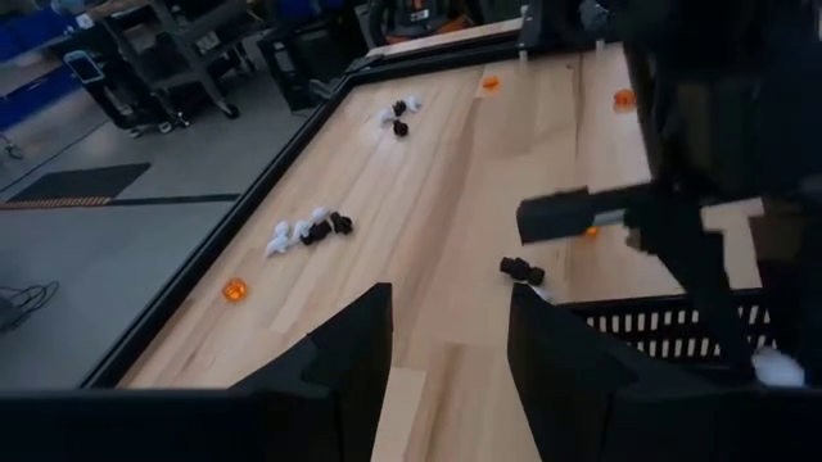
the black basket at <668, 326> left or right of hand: Right
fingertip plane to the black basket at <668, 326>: 0.109 m
